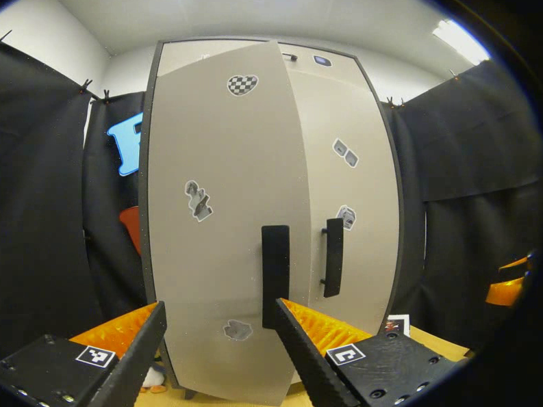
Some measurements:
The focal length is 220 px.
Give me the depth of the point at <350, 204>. Around 34.9 cm.
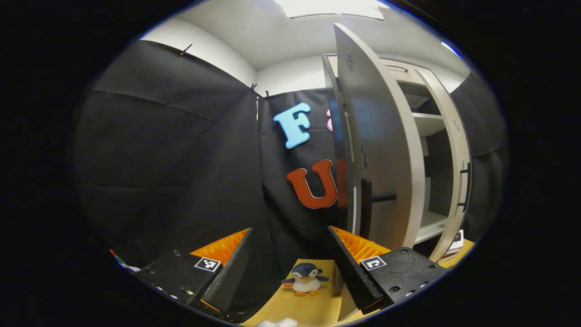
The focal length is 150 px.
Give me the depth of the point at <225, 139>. Around 67.3 cm.
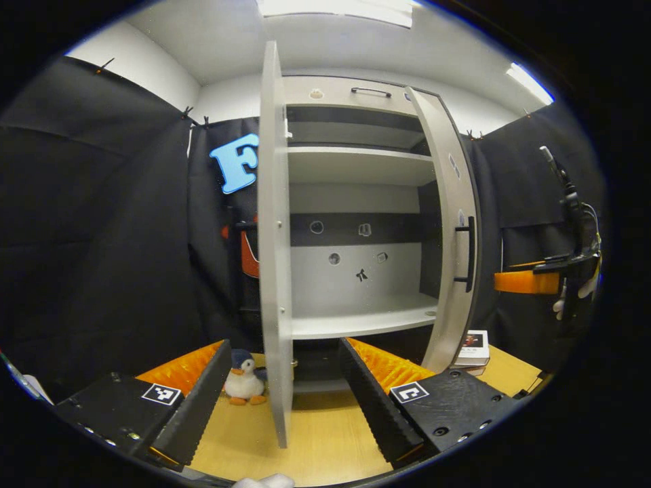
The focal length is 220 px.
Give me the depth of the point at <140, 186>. Around 56.1 cm.
